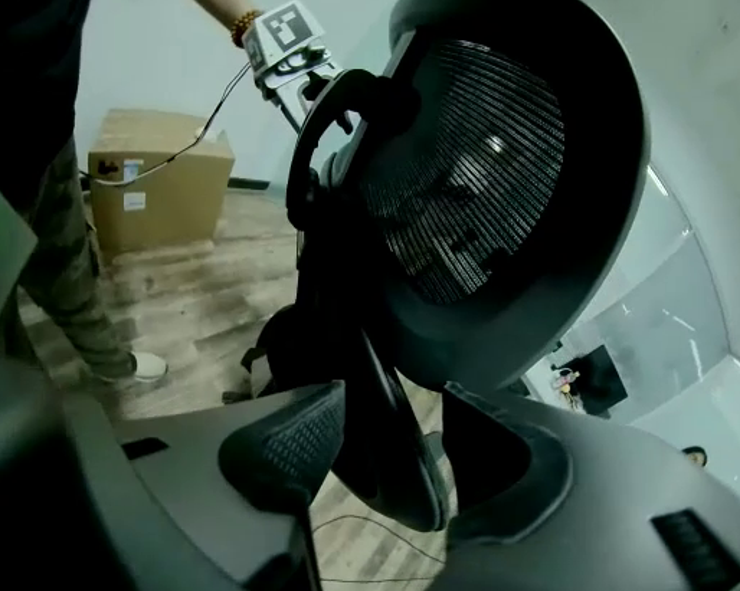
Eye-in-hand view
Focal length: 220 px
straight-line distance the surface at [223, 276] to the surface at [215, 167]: 58 cm
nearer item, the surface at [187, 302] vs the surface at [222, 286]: the surface at [187, 302]
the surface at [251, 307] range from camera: 114 cm
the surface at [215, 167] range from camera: 83 cm
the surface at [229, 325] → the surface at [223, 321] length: 4 cm
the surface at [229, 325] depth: 101 cm
